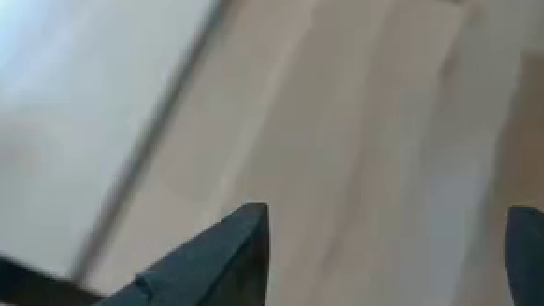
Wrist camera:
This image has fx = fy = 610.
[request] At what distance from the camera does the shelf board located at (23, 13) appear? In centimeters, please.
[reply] 23.2 centimeters
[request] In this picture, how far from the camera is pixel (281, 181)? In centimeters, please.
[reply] 35.0 centimeters
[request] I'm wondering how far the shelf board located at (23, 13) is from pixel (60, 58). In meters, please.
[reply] 0.026 meters
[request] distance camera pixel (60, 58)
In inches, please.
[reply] 8.7 inches
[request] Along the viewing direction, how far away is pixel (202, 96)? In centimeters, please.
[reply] 37.9 centimeters
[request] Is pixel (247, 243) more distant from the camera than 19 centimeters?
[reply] Nope
